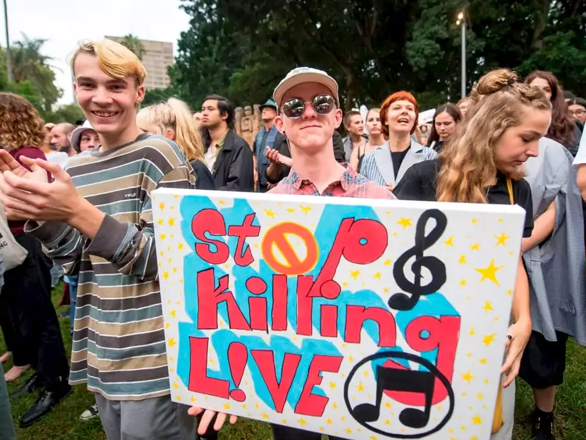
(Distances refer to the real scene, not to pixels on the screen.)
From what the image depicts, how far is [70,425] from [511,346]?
117 inches

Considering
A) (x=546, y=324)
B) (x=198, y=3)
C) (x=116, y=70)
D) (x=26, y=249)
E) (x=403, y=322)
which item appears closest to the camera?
(x=403, y=322)

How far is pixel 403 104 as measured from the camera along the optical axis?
3.36 meters

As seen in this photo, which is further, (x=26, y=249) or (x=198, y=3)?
(x=198, y=3)

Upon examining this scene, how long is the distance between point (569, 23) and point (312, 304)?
22.0m

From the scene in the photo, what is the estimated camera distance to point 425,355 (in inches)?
44.7

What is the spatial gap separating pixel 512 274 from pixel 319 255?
0.46 metres

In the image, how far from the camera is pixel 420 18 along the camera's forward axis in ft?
63.4

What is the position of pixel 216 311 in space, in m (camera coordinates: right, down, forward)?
(-0.22, 0.27, 1.30)

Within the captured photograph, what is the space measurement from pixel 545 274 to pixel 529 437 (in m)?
1.01

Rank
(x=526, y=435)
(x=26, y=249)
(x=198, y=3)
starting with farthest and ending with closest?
(x=198, y=3), (x=26, y=249), (x=526, y=435)

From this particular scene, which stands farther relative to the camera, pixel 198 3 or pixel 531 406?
pixel 198 3

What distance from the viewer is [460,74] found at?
1999 cm

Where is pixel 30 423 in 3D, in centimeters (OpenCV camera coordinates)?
(-183, 142, 310)

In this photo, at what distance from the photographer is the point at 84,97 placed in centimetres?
147

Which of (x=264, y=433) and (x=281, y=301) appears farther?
(x=264, y=433)

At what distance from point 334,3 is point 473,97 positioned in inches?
826

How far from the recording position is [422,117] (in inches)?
337

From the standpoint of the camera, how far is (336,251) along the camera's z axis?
3.78 feet

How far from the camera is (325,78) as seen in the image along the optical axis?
1543mm

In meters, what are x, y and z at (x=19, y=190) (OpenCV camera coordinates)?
(-0.74, -0.08, 1.22)

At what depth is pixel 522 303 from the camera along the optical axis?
1.47m

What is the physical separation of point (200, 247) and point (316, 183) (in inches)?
20.5
